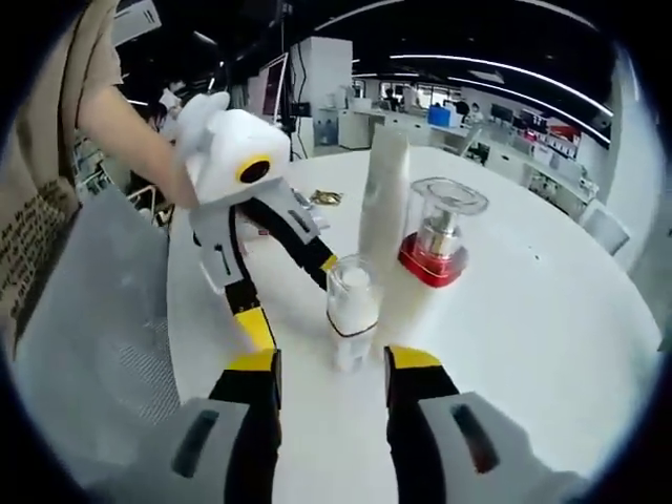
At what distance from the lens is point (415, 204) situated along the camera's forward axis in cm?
12.5

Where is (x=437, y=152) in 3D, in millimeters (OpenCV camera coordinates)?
(503, -481, 910)

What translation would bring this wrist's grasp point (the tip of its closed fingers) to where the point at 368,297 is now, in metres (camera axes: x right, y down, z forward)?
(0.008, -0.030, -0.006)

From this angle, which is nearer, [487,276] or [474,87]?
[487,276]

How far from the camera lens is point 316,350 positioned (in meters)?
0.205

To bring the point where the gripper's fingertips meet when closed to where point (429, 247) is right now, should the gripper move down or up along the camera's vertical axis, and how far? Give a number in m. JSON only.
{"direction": "up", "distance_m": 0.058}

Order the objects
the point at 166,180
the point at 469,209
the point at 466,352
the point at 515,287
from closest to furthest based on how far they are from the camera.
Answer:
the point at 469,209
the point at 166,180
the point at 466,352
the point at 515,287

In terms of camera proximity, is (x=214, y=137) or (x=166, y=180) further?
(x=166, y=180)

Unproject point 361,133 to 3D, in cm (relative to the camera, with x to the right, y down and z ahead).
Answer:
(48.4, -202.2, 338.5)

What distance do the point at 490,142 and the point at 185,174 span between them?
2945 millimetres

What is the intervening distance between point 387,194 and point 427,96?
5.730 metres

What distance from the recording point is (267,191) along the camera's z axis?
17.9 cm

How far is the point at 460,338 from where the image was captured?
0.206 m

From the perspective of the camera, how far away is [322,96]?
3.373 m

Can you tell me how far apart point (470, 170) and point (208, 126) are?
3.008 feet

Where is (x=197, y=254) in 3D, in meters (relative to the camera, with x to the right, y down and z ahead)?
(-0.226, 0.004, 0.320)

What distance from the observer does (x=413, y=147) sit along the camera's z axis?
3.075ft

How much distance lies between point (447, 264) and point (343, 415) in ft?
0.495

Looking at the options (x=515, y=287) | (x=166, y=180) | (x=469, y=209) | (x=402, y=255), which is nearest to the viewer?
(x=469, y=209)

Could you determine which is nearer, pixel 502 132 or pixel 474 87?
pixel 502 132

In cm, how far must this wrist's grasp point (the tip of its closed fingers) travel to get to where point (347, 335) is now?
0.6

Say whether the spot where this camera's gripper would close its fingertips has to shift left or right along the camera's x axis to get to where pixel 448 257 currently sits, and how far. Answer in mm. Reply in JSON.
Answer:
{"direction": "right", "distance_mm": 52}

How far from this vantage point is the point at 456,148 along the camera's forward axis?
1959 millimetres

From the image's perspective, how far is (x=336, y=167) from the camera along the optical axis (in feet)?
2.082

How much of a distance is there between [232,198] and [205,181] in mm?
32

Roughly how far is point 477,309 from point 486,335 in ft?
0.133

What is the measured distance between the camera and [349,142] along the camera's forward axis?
11.487ft
